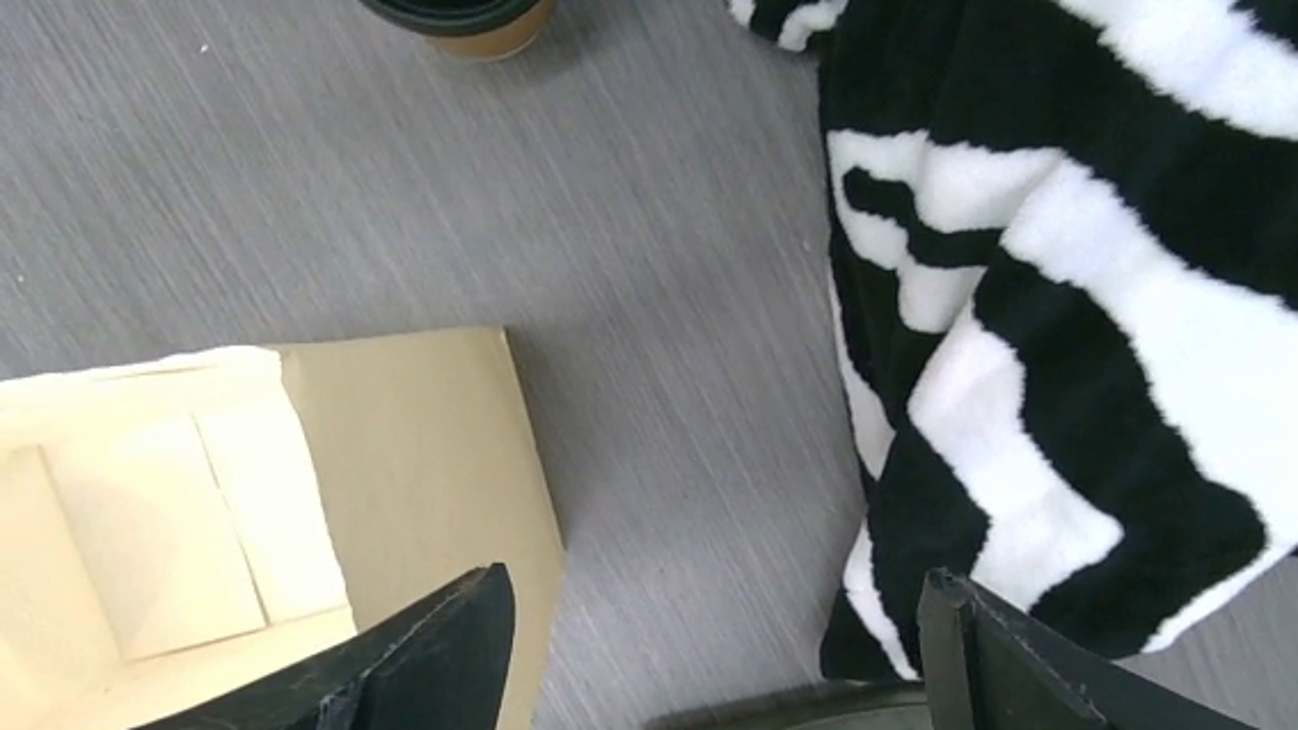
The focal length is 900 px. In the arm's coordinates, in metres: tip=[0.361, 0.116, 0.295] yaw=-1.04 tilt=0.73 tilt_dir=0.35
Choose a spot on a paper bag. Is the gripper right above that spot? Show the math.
Paper bag: at (225, 511)
Going straight down, the gripper lands at: (638, 437)
Gap right in the picture: about -0.185 m
Gap up in the picture: about -0.031 m
Picture right, in the arm's axes = (cos(yaw), sin(yaw)) = (cos(-1.04), sin(-1.04)) = (0.506, -0.862)
Picture up, in the arm's axes = (-sin(yaw), cos(yaw)) = (0.862, 0.506)
Move = gap right * picture right + gap up * picture up = -0.185 * (0.506, -0.862) + (-0.031) * (0.862, 0.506) = (-0.120, 0.144) m
New position = tip + move = (0.361, 0.116) + (-0.120, 0.144) = (0.241, 0.260) m
Length of the move = sqrt((-0.120)^2 + 0.144^2) = 0.187 m
Lined up (within 0.02 m)? 0.187 >= 0.02, so no
